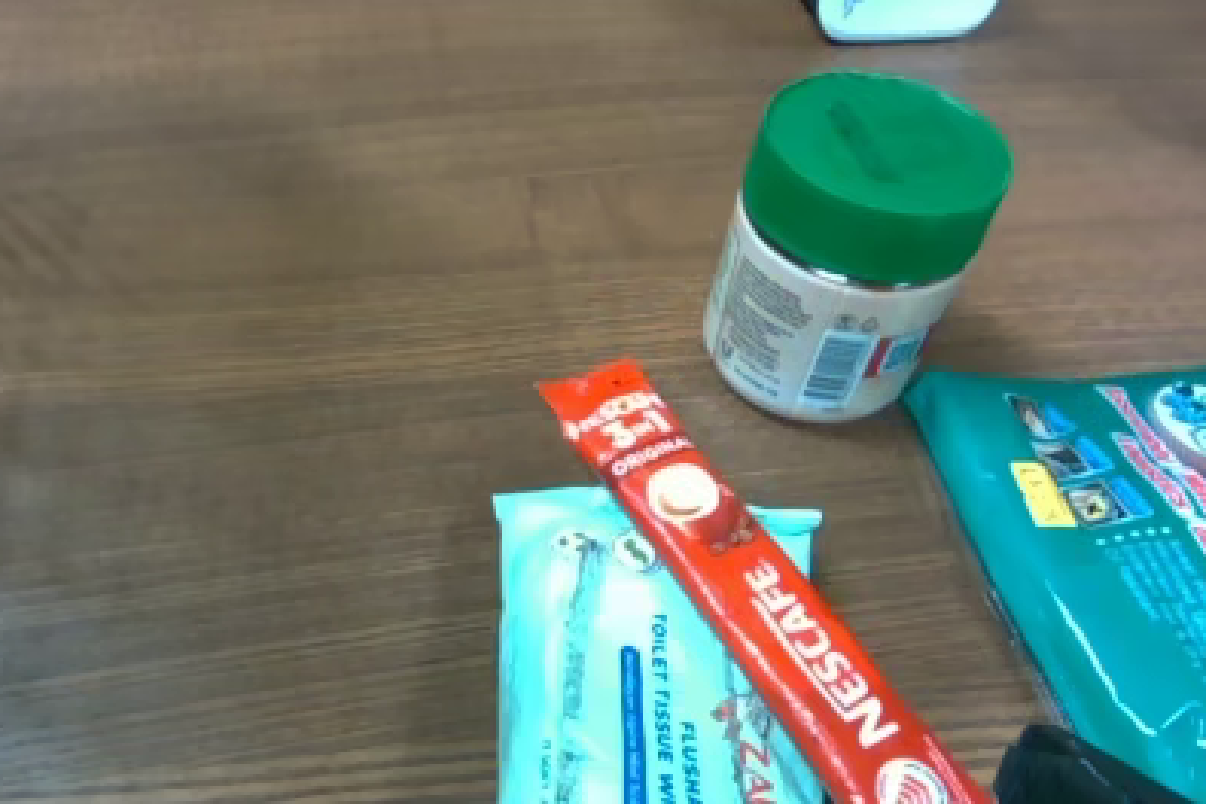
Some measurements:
### If every pixel's x were replaced by width minus x, which side would the green-lidded jar land on, left or right?
left

### Moving your eyes downward from the top of the picture, which do you hit first: the red stick packet seen at (x=912, y=799) or the green-lidded jar?
the green-lidded jar

### With pixel x increasing to the right, is the red stick packet seen at (x=912, y=799)'s x-coordinate minus the image centre's x negative or positive?
positive

### If this picture were rotated 90 degrees clockwise, which of the red stick packet seen at (x=912, y=799) or the green-lidded jar would be further left?
the red stick packet

### If the camera pans steadily, which direction, left or right, keeps the green-lidded jar in view the longest?
right

